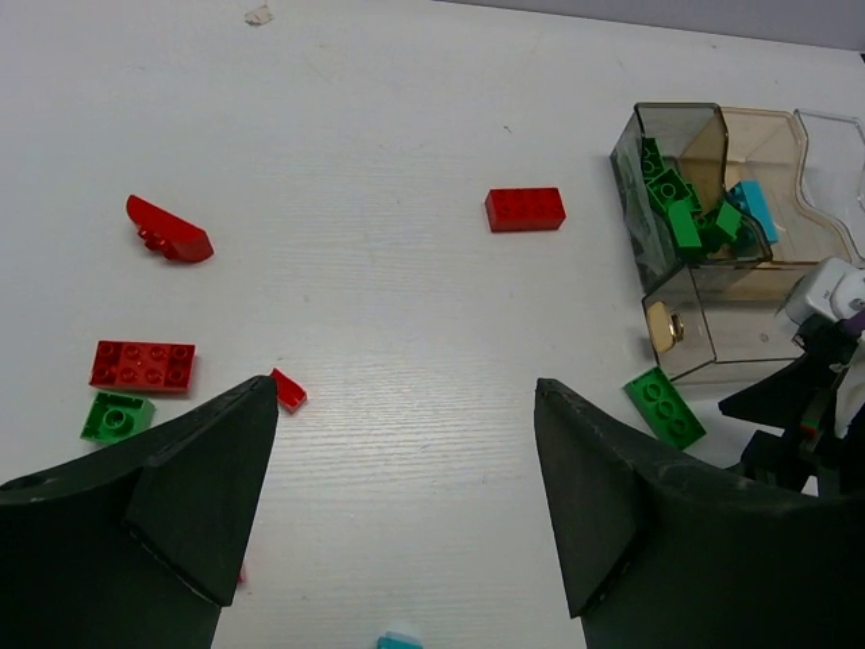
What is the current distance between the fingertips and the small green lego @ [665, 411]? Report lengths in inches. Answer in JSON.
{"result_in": 13.2}

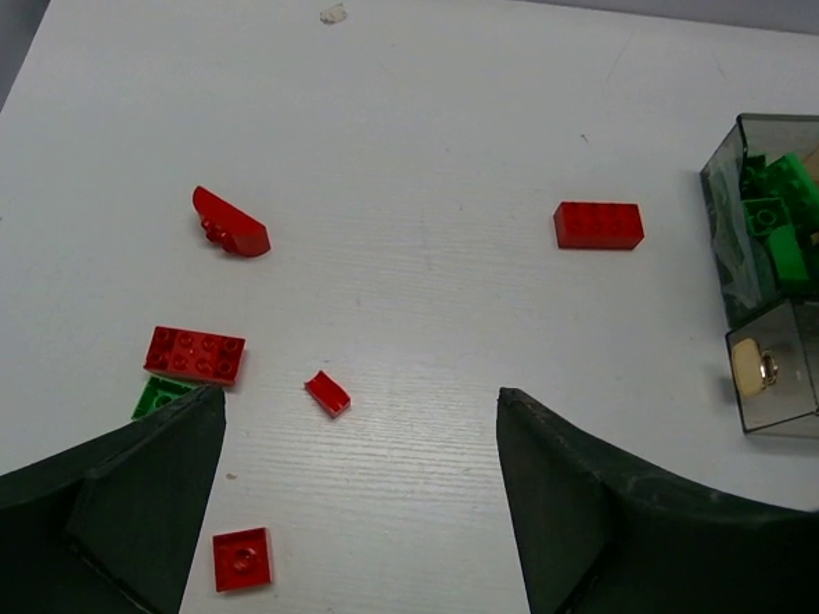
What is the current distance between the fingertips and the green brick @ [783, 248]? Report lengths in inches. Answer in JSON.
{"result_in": 15.0}

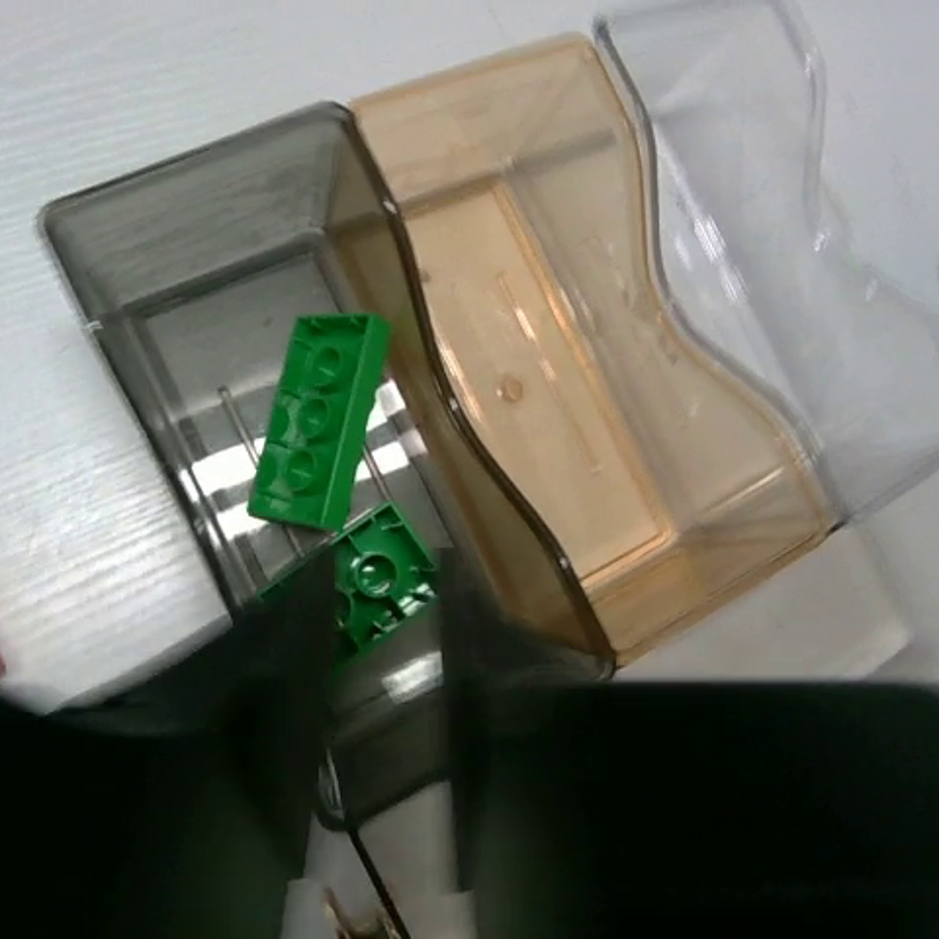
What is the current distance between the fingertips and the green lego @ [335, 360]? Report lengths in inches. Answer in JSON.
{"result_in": 3.8}

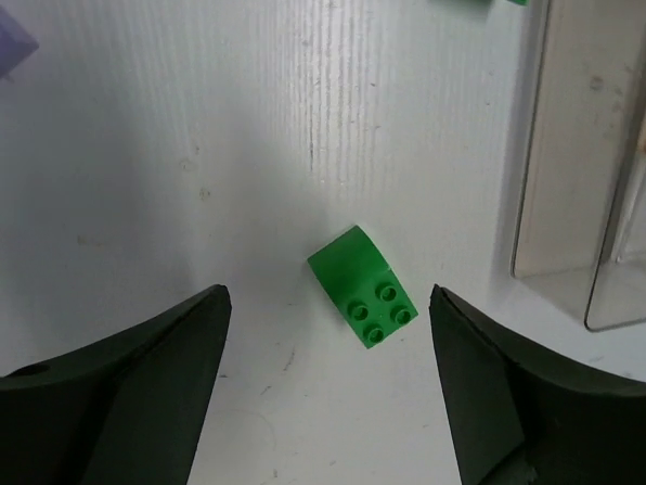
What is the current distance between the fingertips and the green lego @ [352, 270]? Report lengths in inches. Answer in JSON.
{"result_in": 2.1}

